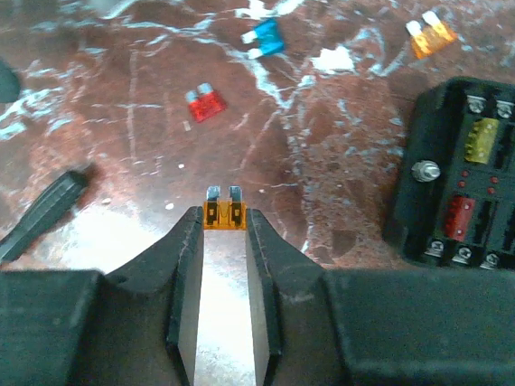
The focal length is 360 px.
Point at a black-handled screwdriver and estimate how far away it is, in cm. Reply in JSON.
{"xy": [41, 214], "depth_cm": 20.3}
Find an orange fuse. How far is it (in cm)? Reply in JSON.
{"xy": [226, 212], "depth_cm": 14.9}
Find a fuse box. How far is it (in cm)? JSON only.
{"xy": [465, 189], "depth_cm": 15.9}
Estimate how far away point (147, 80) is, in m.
0.21
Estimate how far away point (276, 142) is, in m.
0.20
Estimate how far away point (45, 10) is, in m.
0.21
